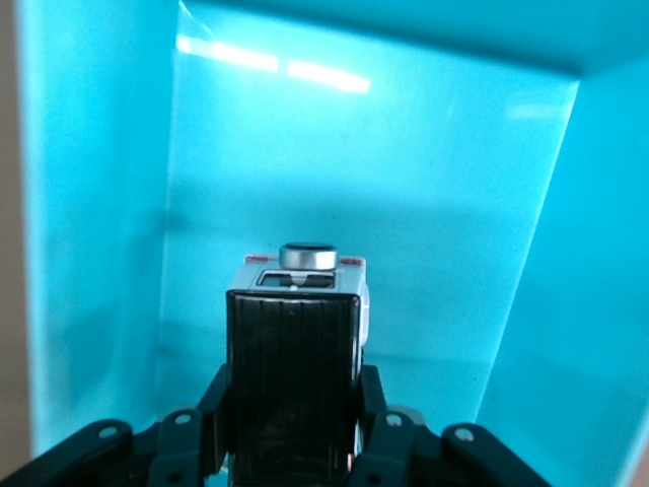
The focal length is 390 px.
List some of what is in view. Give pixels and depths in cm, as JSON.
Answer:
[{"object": "white jeep toy", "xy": [297, 346], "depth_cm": 12.1}]

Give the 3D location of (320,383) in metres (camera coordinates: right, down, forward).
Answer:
(-0.002, 0.043, 0.122)

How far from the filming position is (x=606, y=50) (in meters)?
0.18

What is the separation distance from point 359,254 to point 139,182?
0.13m

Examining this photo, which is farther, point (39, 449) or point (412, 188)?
point (412, 188)

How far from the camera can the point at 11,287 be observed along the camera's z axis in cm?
23.2

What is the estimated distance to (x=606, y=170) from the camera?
19.1 centimetres

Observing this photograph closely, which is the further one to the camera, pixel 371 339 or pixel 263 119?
pixel 371 339

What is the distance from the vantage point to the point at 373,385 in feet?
0.45

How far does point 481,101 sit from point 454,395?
0.19 metres

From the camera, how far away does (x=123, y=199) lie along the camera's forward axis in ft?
0.56

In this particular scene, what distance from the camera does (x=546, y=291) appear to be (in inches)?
8.74

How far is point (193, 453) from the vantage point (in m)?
0.10

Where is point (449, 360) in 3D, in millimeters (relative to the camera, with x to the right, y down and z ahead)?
(82, 77, 260)

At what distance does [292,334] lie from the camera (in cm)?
12.0

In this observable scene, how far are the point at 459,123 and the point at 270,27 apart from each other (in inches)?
4.53

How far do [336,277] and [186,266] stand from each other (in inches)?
5.23

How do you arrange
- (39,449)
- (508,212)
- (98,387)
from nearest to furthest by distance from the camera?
(39,449) → (98,387) → (508,212)
